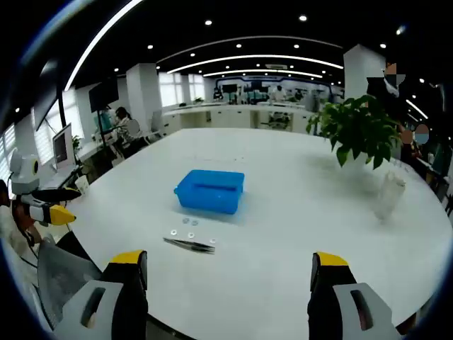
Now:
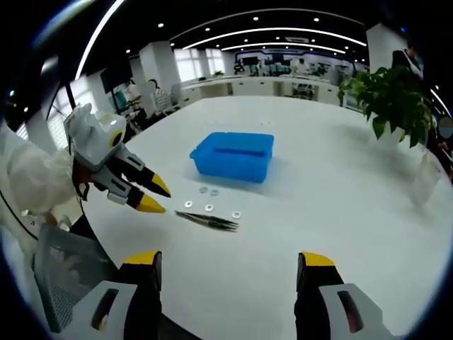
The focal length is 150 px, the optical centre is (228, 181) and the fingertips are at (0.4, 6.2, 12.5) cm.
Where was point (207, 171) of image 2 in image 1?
[188, 205]
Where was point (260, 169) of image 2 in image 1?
[232, 203]
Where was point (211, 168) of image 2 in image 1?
[192, 202]
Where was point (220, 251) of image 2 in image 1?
[202, 268]
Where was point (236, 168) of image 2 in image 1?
[212, 202]
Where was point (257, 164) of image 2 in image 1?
[230, 198]
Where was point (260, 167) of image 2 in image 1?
[233, 201]
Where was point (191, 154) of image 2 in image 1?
[175, 190]
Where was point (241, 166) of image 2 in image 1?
[216, 200]
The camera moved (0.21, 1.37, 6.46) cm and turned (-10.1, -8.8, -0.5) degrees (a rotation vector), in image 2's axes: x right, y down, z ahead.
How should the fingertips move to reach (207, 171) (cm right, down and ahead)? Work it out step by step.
Same point in image 1: (188, 205)
Lens distortion: small
With the camera's turn undone = (188, 205) rotated by (10.1, 8.8, 0.5) degrees = (212, 178)
Disparity in y = 178 - 171 = 7 px, too small to triangulate
Depth ≈ 33.3 cm
Right of the camera = (x - centre x) * depth / focal length = (207 - 228) * 33.3 / 150 = -4.7 cm
Down from the camera = (y - centre y) * depth / focal length = (171 - 181) * 33.3 / 150 = -2.2 cm
Offset = (right, down, depth) - fingertips = (-4.7, -2.2, 33.3) - (0.4, 6.2, 12.5) = (-5.1, -8.4, 20.8) cm
If I closed now, would that point be between the fingertips? no
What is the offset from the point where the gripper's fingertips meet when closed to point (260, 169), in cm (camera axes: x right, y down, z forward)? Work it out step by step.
Same point in image 1: (232, 203)
Lens distortion: small
With the camera's turn undone = (232, 203) rotated by (10.1, 8.8, 0.5) degrees = (255, 177)
Disparity in y = 177 - 169 = 8 px, too small to triangulate
Depth ≈ 27.3 cm
Right of the camera ≈ 6.0 cm
Down from the camera ≈ -2.2 cm
Offset = (right, down, depth) - fingertips = (6.0, -2.2, 27.3) - (0.4, 6.2, 12.5) = (5.6, -8.4, 14.8) cm
If I closed now, would that point be between the fingertips? no
